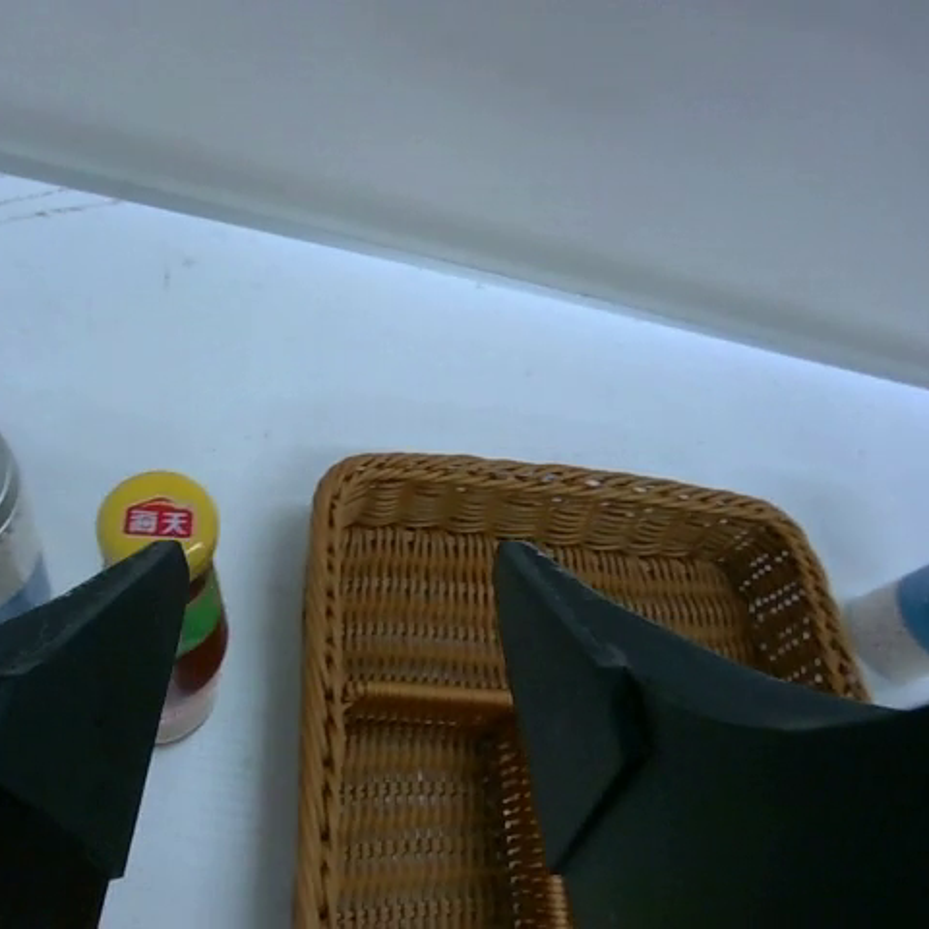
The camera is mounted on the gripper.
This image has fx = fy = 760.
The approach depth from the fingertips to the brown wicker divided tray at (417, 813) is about 0.8 in.
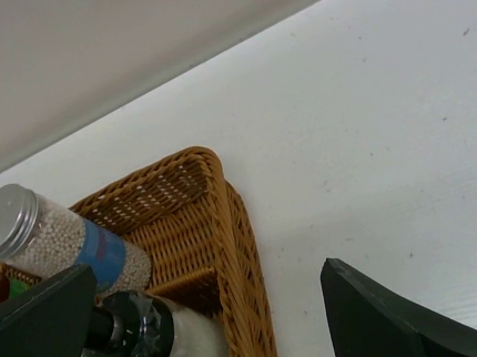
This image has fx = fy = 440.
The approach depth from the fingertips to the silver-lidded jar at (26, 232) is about 4.3 in.
